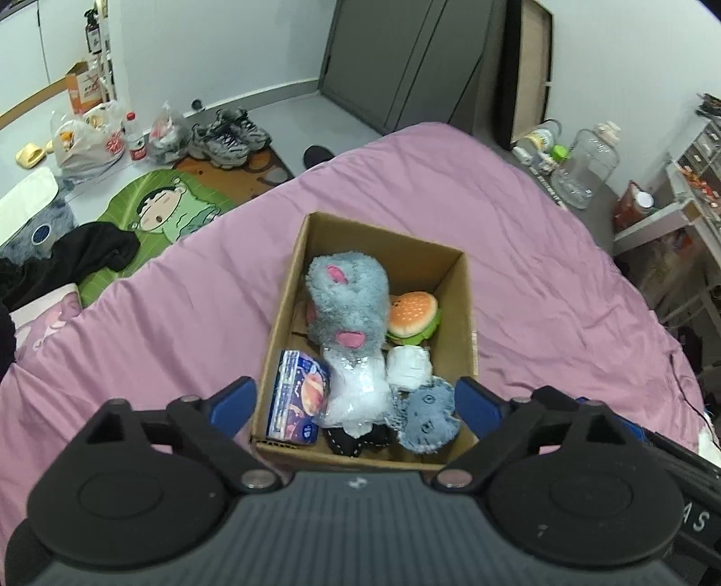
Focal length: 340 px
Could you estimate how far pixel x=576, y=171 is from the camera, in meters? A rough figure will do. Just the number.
0.61

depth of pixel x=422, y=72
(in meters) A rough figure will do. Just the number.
1.05

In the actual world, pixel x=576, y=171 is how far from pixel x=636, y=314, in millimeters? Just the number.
358

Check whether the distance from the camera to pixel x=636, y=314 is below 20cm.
nope

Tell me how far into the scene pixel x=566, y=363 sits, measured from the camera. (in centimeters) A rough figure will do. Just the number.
37

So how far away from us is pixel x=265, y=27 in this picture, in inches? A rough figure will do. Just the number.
37

